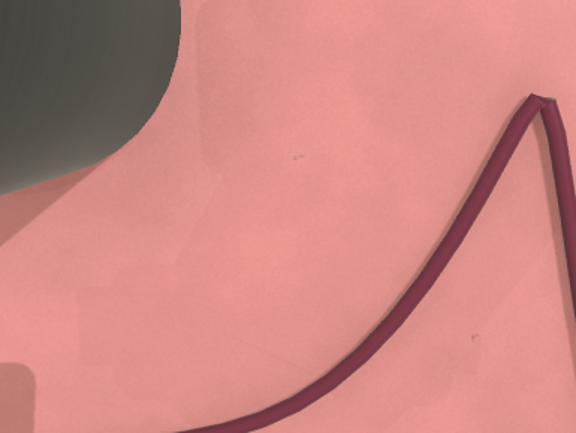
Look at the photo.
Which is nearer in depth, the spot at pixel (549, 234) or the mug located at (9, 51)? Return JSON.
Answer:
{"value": "mug located at (9, 51)"}
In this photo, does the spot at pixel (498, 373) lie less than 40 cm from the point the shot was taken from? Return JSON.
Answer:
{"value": true}
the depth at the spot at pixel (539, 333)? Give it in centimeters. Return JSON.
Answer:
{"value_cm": 20.2}
